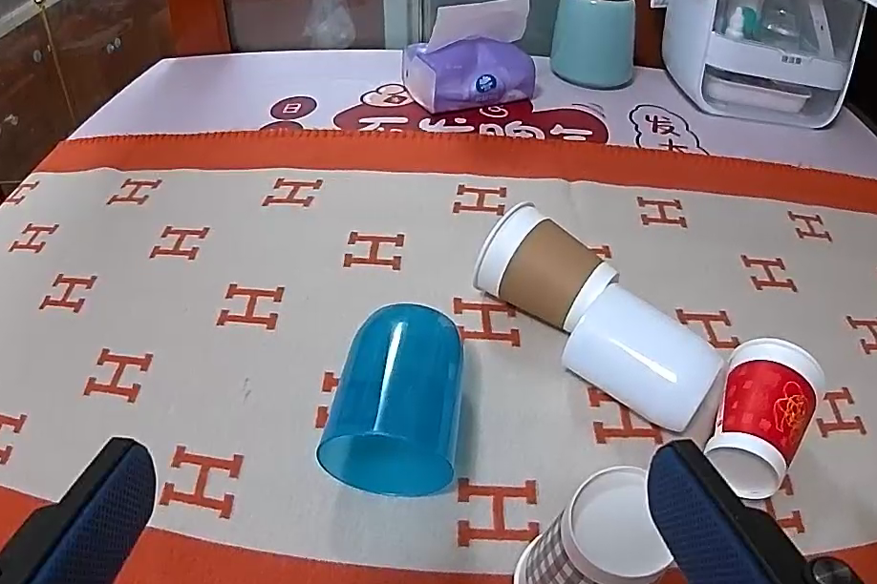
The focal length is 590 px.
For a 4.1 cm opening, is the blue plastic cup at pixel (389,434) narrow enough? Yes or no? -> No
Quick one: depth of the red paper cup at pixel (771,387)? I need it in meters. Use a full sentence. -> The red paper cup at pixel (771,387) sits 0.280 m from the camera.
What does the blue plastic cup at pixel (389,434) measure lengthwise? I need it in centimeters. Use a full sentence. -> The span of the blue plastic cup at pixel (389,434) along its longest direction is 11.0 cm.
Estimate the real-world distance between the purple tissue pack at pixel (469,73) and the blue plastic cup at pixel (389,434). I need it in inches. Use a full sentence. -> The distance separating the purple tissue pack at pixel (469,73) and the blue plastic cup at pixel (389,434) is roughly 18.7 in.
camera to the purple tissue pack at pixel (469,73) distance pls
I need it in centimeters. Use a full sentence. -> The z-distance from the camera to the purple tissue pack at pixel (469,73) is 63.0 cm.
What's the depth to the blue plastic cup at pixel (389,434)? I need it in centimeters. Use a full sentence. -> From where the picture was taken, the blue plastic cup at pixel (389,434) is about 27.9 cm away.
